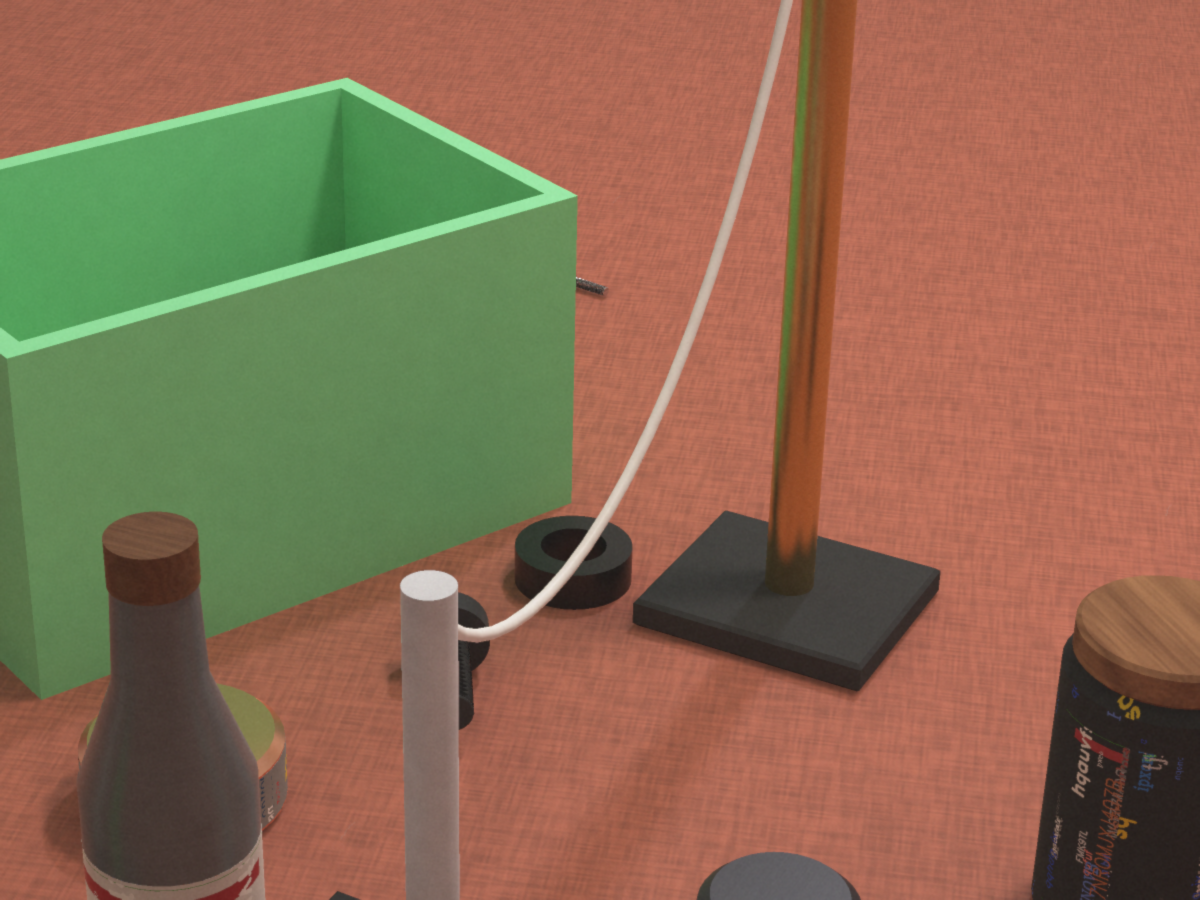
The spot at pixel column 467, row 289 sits 117.6 cm from the camera.
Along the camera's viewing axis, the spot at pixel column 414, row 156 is 128.2 cm out.
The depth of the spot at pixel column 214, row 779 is 81.1 cm.
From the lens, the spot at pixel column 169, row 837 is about 80.8 cm away.
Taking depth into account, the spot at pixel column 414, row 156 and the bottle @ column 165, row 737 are 54.0 cm apart.
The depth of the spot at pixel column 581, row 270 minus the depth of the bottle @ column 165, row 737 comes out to 73.1 cm.
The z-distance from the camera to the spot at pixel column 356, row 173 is 133.2 cm.
